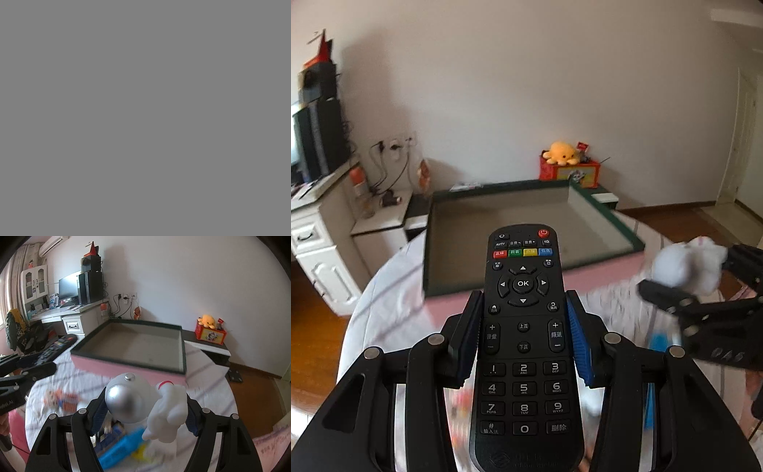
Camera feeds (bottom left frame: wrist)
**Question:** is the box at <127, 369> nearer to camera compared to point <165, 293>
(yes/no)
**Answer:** Yes.

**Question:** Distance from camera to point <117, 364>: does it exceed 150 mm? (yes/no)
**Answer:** Yes.

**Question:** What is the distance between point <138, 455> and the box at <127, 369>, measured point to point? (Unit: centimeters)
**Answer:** 15.6 cm.

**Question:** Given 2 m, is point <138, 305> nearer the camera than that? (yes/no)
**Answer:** Yes.

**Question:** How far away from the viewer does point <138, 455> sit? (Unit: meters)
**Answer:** 0.117 m.

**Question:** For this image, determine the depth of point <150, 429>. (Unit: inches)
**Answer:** 2.7 in.

